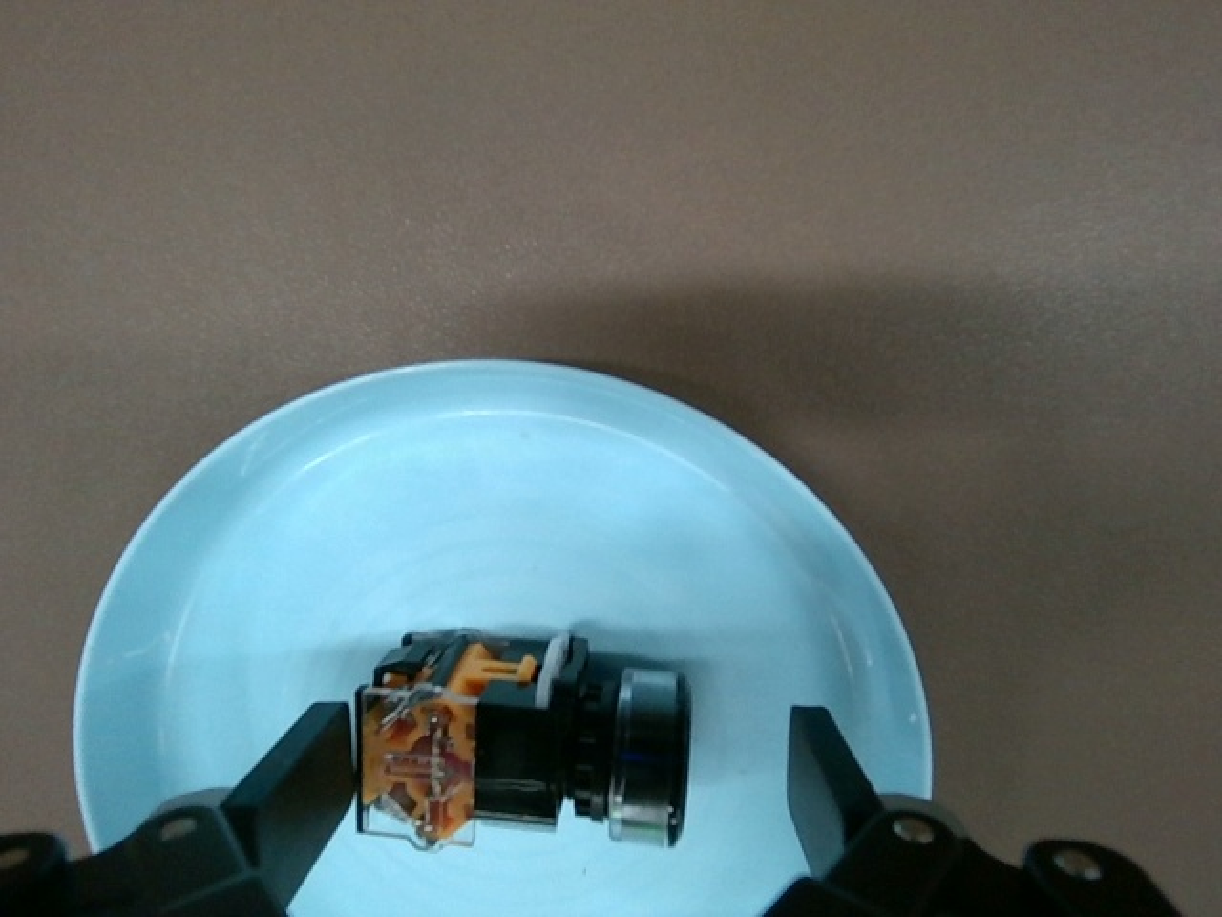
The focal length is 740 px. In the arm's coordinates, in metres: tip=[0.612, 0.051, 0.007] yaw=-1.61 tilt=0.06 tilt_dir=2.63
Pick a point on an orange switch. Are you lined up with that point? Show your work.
Orange switch: at (522, 744)
Where the gripper would land: (570, 746)
Offset right in the image: about -0.007 m
Offset up in the image: about 0.012 m
Image right, in the arm's axes = (cos(yaw), sin(yaw)) = (cos(-1.61), sin(-1.61)) = (-0.039, -0.999)
Image up, in the arm's axes = (-sin(yaw), cos(yaw)) = (0.999, -0.039)
Move = offset right * image right + offset up * image up = -0.007 * (-0.039, -0.999) + 0.012 * (0.999, -0.039) = (0.012, 0.007) m
New position = tip + move = (0.612, 0.051) + (0.012, 0.007) = (0.624, 0.058) m
Distance to move = sqrt(0.012^2 + 0.007^2) = 0.014 m
Lined up (within 0.02 m)? 0.014 < 0.02, so yes
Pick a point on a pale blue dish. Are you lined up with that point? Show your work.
Pale blue dish: at (230, 554)
Where the gripper would land: (570, 746)
Offset right in the image: about -0.074 m
Offset up in the image: about 0.044 m
Image right, in the arm's axes = (cos(yaw), sin(yaw)) = (cos(-1.61), sin(-1.61)) = (-0.039, -0.999)
Image up, in the arm's axes = (-sin(yaw), cos(yaw)) = (0.999, -0.039)
Move = offset right * image right + offset up * image up = -0.074 * (-0.039, -0.999) + 0.044 * (0.999, -0.039) = (0.047, 0.072) m
New position = tip + move = (0.612, 0.051) + (0.047, 0.072) = (0.659, 0.123) m
Distance to move = sqrt(0.047^2 + 0.072^2) = 0.086 m
Lined up (within 0.02 m)? 0.086 >= 0.02, so no
